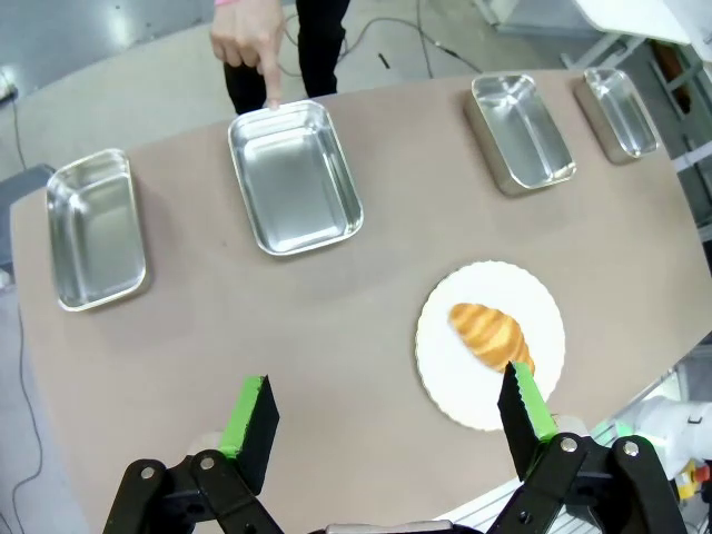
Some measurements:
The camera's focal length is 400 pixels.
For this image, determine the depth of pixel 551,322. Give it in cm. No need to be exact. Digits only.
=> 54
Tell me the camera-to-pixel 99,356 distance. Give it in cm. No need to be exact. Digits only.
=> 45
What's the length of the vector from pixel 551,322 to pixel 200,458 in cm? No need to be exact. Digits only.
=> 56
